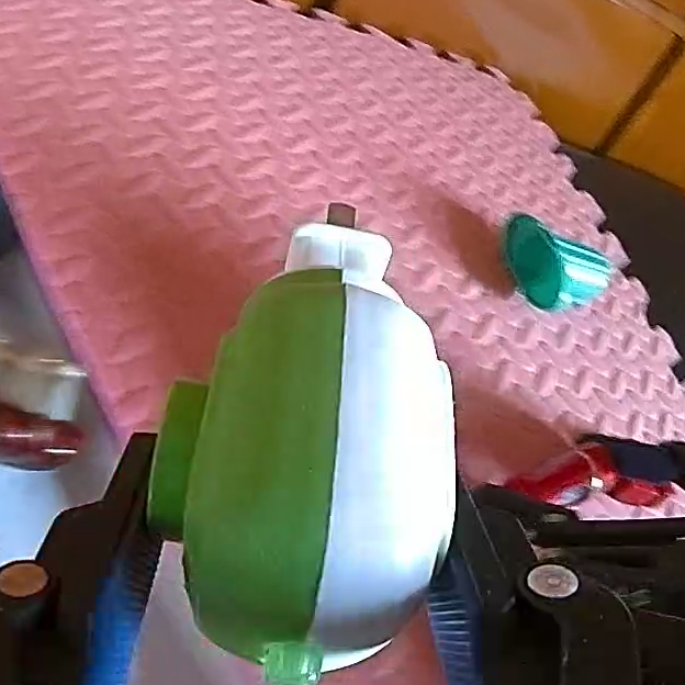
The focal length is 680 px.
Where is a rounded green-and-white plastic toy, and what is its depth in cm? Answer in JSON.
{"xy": [303, 474], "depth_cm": 8.4}
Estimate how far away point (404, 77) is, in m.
0.52
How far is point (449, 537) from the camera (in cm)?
8.9
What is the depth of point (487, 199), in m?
0.44
